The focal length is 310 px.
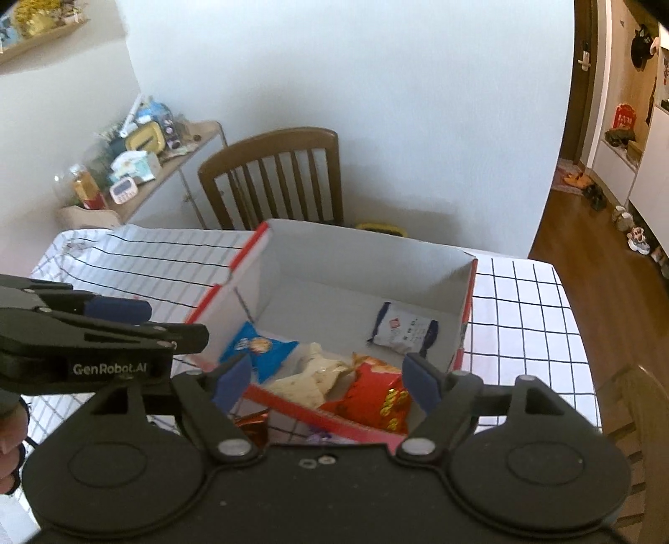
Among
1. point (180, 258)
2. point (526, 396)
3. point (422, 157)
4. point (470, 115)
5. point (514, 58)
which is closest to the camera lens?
point (526, 396)

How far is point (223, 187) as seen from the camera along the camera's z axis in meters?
0.971

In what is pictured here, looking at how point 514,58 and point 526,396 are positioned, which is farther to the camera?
point 514,58

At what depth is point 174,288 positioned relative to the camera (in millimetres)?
511

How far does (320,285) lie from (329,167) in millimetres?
637

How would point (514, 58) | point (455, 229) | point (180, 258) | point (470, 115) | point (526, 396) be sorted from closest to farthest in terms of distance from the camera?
point (526, 396)
point (180, 258)
point (514, 58)
point (470, 115)
point (455, 229)

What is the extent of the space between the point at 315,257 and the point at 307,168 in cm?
67.5

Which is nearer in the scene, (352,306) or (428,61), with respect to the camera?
(352,306)

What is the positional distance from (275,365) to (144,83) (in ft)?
4.271

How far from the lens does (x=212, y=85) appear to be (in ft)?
3.058

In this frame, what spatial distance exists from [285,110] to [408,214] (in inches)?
24.82

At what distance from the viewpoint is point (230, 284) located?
367 mm

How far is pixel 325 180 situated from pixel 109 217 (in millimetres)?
702

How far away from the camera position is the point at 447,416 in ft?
0.218

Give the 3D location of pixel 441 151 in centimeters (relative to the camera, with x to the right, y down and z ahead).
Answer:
(39.9, -47.2, 97.9)

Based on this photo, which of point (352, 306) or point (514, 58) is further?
point (514, 58)

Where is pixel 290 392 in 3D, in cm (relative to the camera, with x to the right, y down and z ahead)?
(-4.1, 11.6, 31.9)

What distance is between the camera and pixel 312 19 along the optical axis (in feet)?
2.317

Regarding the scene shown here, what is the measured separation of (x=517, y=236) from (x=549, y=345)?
100.4cm

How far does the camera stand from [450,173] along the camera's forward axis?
103.8cm

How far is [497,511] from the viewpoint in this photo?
3.5 cm

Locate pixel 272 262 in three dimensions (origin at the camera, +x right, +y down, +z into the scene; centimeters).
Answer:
(-8.2, -3.3, 45.1)

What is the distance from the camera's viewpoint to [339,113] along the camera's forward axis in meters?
0.959
